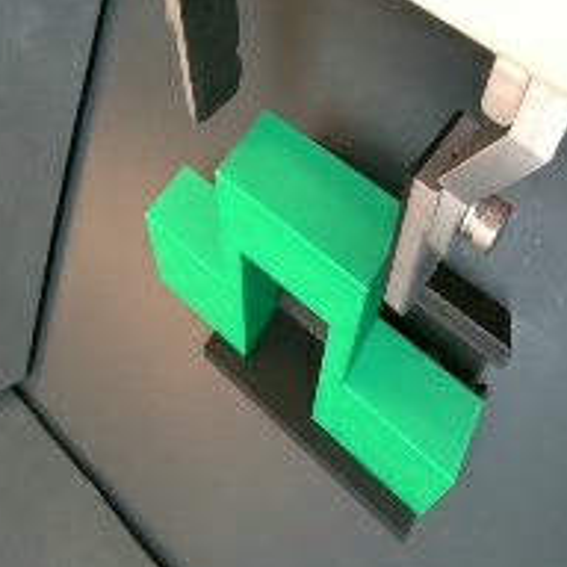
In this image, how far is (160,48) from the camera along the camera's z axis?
10.68 inches

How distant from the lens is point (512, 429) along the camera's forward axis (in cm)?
21.9

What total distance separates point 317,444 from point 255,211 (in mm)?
105

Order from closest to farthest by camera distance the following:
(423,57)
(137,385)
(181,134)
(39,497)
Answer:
1. (423,57)
2. (181,134)
3. (137,385)
4. (39,497)

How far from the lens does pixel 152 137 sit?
28.3cm

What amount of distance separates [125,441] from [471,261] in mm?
249

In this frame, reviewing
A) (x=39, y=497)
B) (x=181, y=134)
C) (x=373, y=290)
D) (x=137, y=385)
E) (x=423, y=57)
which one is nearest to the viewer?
(x=373, y=290)

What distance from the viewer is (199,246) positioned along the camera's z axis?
21.2cm

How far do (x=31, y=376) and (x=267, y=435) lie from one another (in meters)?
0.213

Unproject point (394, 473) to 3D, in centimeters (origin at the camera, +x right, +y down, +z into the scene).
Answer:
(4.9, 6.3, 20.4)

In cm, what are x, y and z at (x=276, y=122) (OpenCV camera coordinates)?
(-0.3, -4.5, 17.0)

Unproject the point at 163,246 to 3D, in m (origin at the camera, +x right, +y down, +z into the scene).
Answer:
(-0.059, -0.014, 0.227)

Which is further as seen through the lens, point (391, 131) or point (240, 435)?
point (240, 435)

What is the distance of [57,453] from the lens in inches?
13.77

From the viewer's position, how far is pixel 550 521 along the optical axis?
21.7 centimetres

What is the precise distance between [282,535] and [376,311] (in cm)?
15.1

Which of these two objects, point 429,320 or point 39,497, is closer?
point 429,320

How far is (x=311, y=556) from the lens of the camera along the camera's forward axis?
0.904ft

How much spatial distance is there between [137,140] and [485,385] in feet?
0.740

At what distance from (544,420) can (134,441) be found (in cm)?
25.5

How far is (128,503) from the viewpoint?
1.104 feet

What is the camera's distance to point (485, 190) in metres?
0.106

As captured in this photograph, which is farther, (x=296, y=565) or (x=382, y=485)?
(x=296, y=565)
